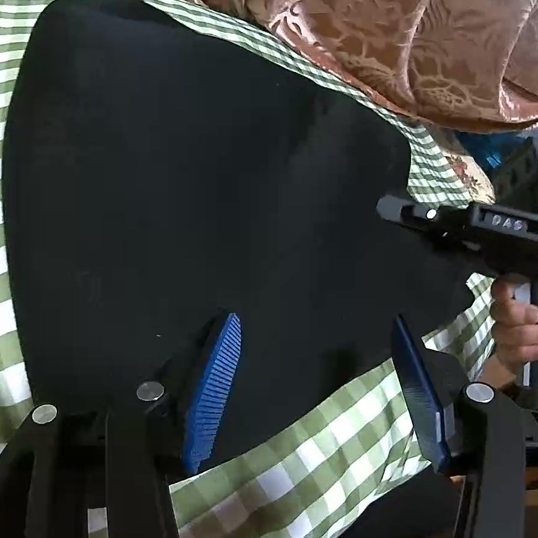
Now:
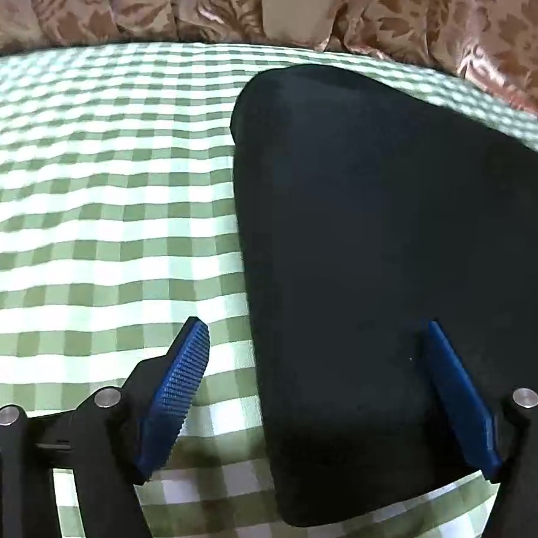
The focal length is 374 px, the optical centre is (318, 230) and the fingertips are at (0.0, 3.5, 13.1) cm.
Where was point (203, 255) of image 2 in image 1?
out of view
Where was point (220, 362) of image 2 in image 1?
[4, 322]
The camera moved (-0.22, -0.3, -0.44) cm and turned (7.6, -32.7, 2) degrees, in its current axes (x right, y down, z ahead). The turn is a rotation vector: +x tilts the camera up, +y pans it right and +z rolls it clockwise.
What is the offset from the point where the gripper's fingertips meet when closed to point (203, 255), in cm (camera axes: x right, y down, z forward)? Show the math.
Same point in image 1: out of view, so can't triangulate
Estimated depth ≈ 20.4 cm
Right of the camera ≈ -6.5 cm
Down from the camera ≈ 1.4 cm
From the fingertips = (right, down, depth) − fingertips = (-6.5, 1.4, 20.4) − (0.0, 3.5, 13.1) = (-6.5, -2.1, 7.3) cm
Between the fingers? no
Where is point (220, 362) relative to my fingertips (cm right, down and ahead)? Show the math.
Same point in image 1: (4, 322)
Lens distortion: too large to triangulate
Estimated depth ≈ 16.1 cm
Right of the camera ≈ -4.5 cm
Down from the camera ≈ 6.1 cm
From the fingertips = (right, down, depth) − fingertips = (-4.5, 6.1, 16.1) − (0.0, 3.5, 13.1) = (-4.5, 2.6, 3.0) cm
Between the fingers? no
